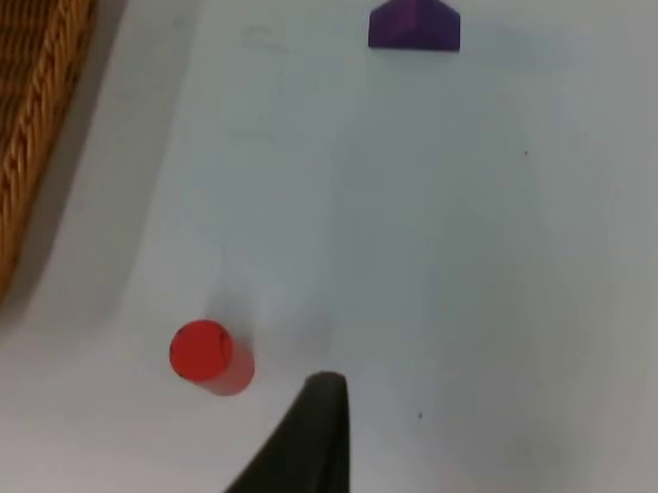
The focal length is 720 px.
Input: If this photo were flipped top to bottom, would the red cylinder seen at (212, 361) appear to the left or right of the purple triangular block seen at (414, 22)?
Output: left
Input: If the red cylinder seen at (212, 361) were packed so it is in the same image column as the purple triangular block seen at (414, 22), would that mean pushing it left?
Output: no
Input: If your eyes travel down the frame, which of the red cylinder seen at (212, 361) or the purple triangular block seen at (414, 22) is the final one they meet?
Output: the red cylinder
